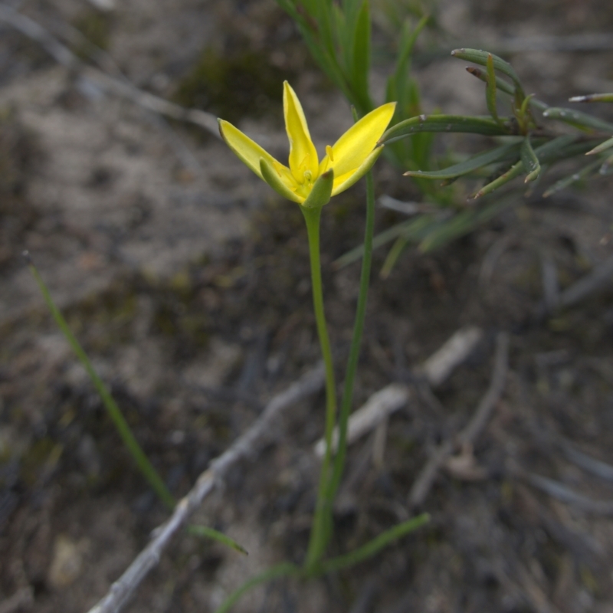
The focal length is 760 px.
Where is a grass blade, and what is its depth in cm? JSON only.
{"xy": [104, 395], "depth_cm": 15.9}
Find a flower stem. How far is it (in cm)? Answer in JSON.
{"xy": [331, 394], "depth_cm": 14.8}
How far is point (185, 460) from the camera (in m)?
0.196
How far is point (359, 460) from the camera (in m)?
0.194
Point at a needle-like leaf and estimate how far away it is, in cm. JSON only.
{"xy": [444, 126], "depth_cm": 13.1}
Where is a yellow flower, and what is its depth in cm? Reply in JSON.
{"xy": [306, 155], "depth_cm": 13.0}
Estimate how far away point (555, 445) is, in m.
0.196
